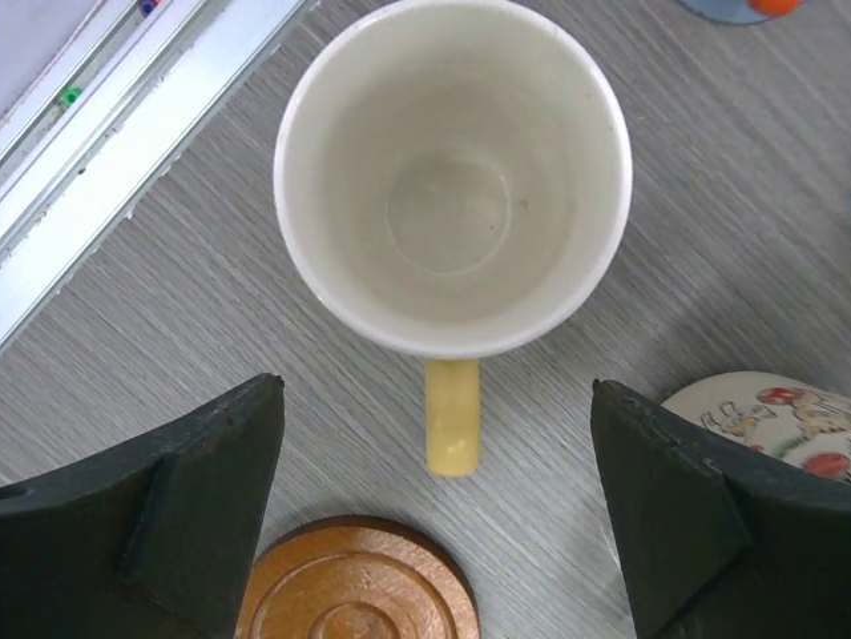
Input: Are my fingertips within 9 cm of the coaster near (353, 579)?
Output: No
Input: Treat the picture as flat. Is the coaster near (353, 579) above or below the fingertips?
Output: Below
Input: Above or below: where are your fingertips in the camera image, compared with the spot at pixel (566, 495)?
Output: Above
